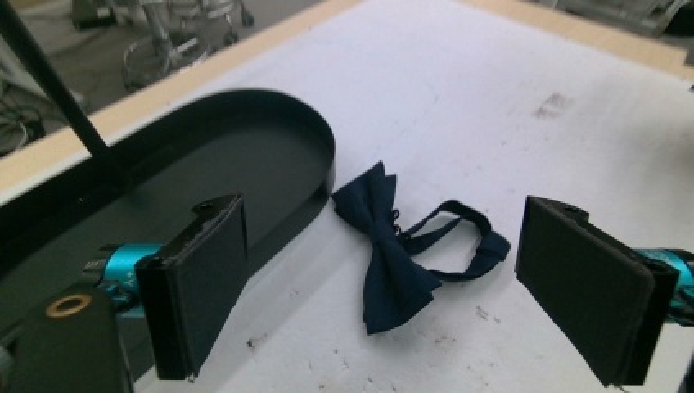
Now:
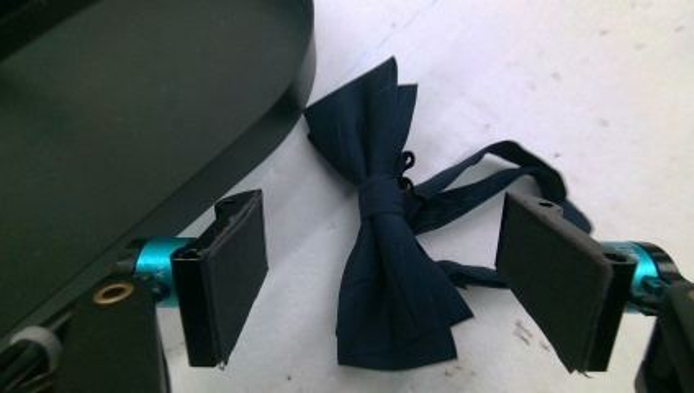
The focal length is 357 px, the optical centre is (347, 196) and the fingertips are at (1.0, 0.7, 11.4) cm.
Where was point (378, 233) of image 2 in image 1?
[383, 250]
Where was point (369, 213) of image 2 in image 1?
[377, 240]
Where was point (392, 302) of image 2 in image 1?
[395, 284]
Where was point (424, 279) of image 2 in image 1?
[414, 271]
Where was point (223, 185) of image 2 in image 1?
[281, 243]
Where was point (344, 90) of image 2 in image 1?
[354, 181]
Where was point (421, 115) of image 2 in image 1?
[401, 194]
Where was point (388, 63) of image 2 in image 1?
[378, 164]
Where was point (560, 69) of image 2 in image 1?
[481, 164]
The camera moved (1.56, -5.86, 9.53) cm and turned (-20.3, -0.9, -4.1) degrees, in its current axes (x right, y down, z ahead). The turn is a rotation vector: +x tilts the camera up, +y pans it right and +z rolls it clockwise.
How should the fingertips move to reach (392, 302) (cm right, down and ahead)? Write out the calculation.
Same point in image 1: (395, 284)
Lens distortion: small
Corrected for the turn = (395, 284) rotated by (20.3, 0.9, 4.1) degrees = (398, 159)
Disparity in y = 159 − 302 = -143 px
Pixels from centre = 159 − 196 = -37 px
Depth = (focal length × move down − pixels from centre × move ahead) / disparity = (357 × (-5.86) − (-37) × 9.53) / (-143) = (-2092.02 − (-352.61)) / (-143) = -1739.41 / (-143) = 12.2 cm
Right of the camera = (x − centre x) × depth / focal length = (392 − 347) × 12.2 / 357 = 1.5 cm
Down from the camera = (y − centre y) × depth / focal length = (302 − 196) × 12.2 / 357 = 3.6 cm
Offset = (right, down, depth) − fingertips = (1.5, 3.6, 12.2) − (1.0, 0.7, 11.4) = (0.5, 2.9, 0.8) cm
Between the fingers? no
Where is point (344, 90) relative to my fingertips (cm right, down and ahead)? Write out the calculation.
Same point in image 1: (354, 181)
Lens distortion: small
Corrected for the turn = (354, 181) rotated by (20.3, 0.9, 4.1) degrees = (366, 48)
Disparity in y = 48 − 90 = -42 px
Pixels from centre = 48 − 196 = -148 px
Depth = (focal length × move down − pixels from centre × move ahead) / disparity = (357 × (-5.86) − (-148) × 9.53) / (-42) = (-2092.02 − (-1410.44)) / (-42) = -681.58 / (-42) = 16.2 cm
Right of the camera = (x − centre x) × depth / focal length = (344 − 347) × 16.2 / 357 = -0.1 cm
Down from the camera = (y − centre y) × depth / focal length = (90 − 196) × 16.2 / 357 = -4.8 cm
Offset = (right, down, depth) − fingertips = (-0.1, -4.8, 16.2) − (1.0, 0.7, 11.4) = (-1.1, -5.5, 4.8) cm
Between the fingers? no
